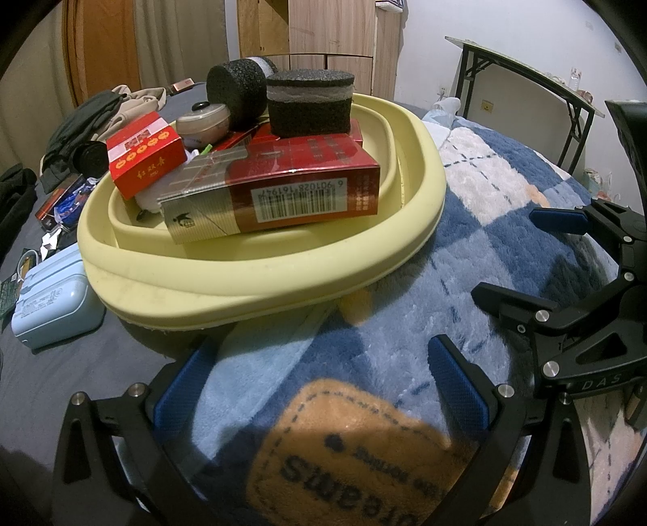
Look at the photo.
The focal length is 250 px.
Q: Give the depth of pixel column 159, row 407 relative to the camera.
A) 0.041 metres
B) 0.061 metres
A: B
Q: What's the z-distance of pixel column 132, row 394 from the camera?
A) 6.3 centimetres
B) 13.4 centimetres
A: A
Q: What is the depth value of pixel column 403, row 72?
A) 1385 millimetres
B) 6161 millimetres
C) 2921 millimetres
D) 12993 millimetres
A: A
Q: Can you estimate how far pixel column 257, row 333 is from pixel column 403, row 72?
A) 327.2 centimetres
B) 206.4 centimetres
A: B
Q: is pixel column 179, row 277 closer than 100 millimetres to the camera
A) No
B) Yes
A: B
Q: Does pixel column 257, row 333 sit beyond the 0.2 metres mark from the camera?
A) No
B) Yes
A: A
